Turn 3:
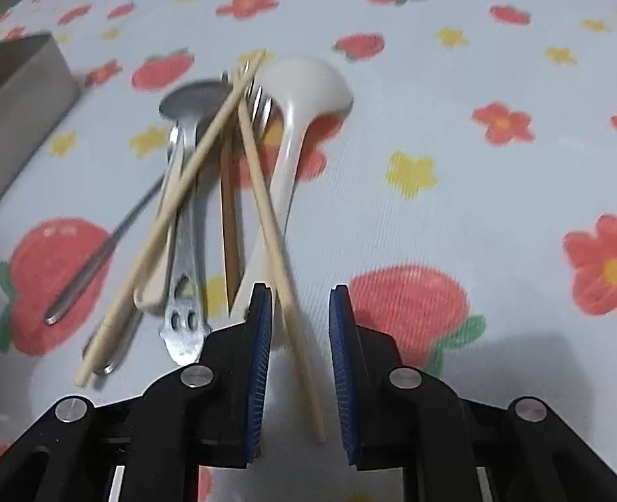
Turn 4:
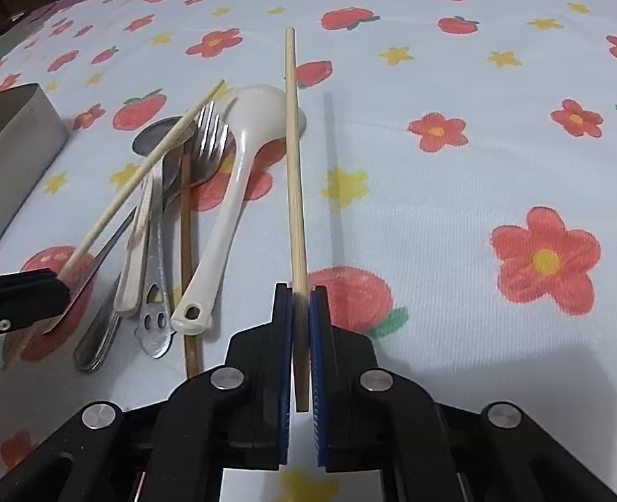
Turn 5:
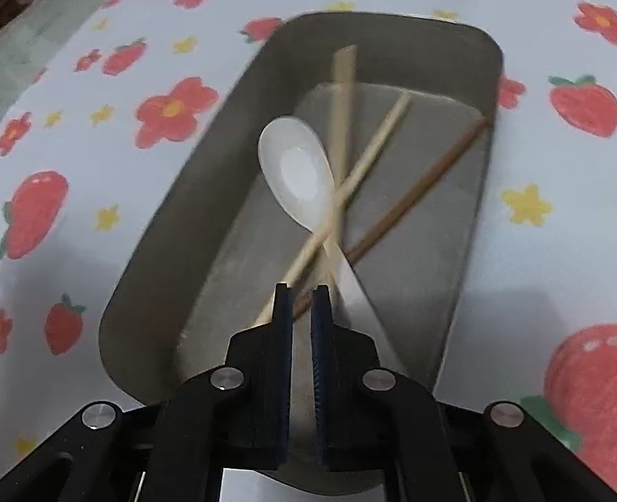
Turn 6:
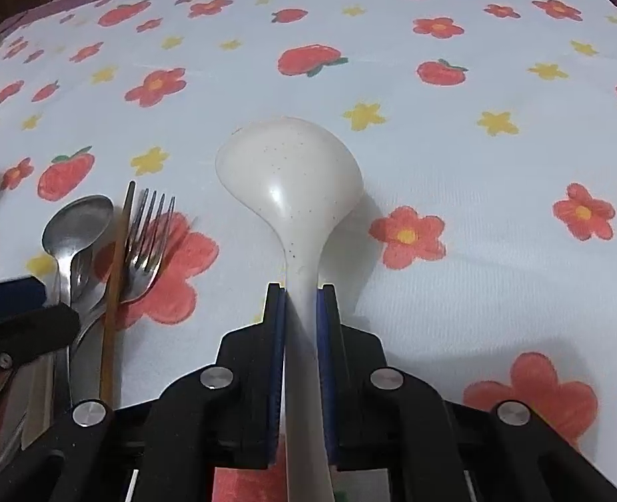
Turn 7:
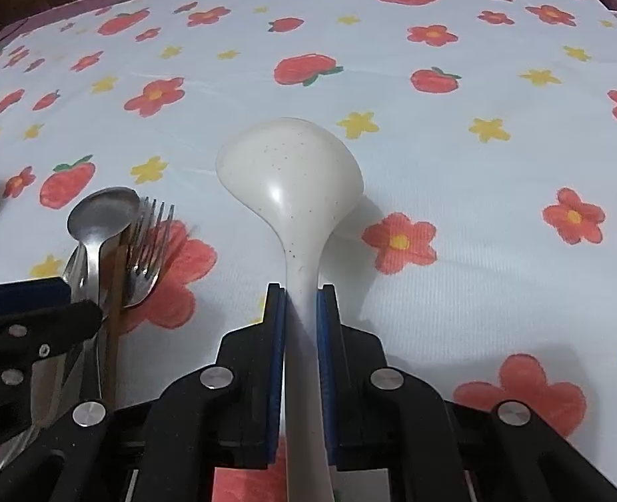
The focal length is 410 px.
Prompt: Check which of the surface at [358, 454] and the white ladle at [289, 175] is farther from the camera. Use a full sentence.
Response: Depth comparison of the surface at [358, 454] and the white ladle at [289, 175]: the farther is the white ladle at [289, 175].

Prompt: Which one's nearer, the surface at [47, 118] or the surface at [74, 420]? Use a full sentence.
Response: Looking at the surface at [47, 118] and the surface at [74, 420], the camera sits closer to the surface at [74, 420].

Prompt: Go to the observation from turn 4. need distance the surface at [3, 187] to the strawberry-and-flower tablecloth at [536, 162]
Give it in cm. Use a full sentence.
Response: distance from the surface at [3, 187] to the strawberry-and-flower tablecloth at [536, 162] is roughly 35.4 centimetres

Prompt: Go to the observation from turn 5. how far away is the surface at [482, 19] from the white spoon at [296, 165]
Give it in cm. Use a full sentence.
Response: The straight-line distance between the white spoon at [296, 165] and the surface at [482, 19] is 18.7 centimetres.

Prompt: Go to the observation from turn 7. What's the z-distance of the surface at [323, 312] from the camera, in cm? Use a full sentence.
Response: The camera is separated from the surface at [323, 312] by 11.0 centimetres.

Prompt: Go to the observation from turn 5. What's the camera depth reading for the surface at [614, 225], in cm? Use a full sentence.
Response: The distance from the camera to the surface at [614, 225] comes out to 16.4 centimetres.

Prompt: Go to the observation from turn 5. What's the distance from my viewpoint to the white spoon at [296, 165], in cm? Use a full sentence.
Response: Relative to the camera, the white spoon at [296, 165] sits at a depth of 19.7 centimetres.

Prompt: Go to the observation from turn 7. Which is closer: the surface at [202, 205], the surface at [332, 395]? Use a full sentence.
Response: In the depth comparison of the surface at [202, 205] and the surface at [332, 395], the closer one is the surface at [332, 395].

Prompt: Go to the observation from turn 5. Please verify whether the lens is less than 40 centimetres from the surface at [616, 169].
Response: yes

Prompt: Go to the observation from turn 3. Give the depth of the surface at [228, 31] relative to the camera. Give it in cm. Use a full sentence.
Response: From where the picture was taken, the surface at [228, 31] is about 28.2 centimetres away.

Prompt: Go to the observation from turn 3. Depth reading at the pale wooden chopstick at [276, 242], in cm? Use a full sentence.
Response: The z-distance from the camera to the pale wooden chopstick at [276, 242] is 16.7 centimetres.

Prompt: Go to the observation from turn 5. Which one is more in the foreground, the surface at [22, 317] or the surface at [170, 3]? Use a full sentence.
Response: Between the surface at [22, 317] and the surface at [170, 3], the lens is nearest to the surface at [22, 317].

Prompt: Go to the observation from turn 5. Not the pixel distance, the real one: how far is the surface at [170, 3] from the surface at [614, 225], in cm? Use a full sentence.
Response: The surface at [170, 3] and the surface at [614, 225] are 43.9 centimetres apart.

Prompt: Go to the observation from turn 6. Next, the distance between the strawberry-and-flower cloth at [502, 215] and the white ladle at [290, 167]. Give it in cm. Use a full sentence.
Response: The distance separating the strawberry-and-flower cloth at [502, 215] and the white ladle at [290, 167] is roughly 10.8 centimetres.

